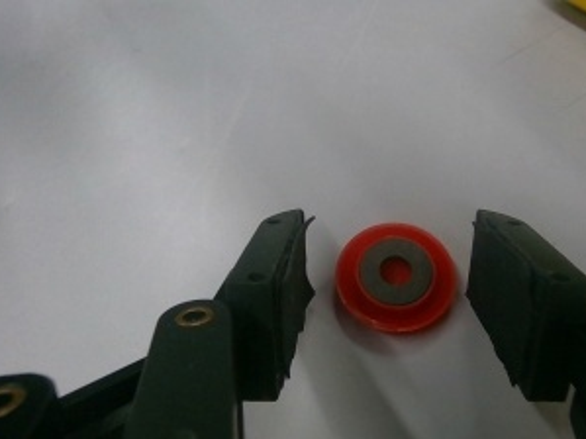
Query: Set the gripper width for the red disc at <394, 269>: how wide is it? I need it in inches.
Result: 1.1in
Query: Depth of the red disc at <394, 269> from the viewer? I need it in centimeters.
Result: 10.7cm
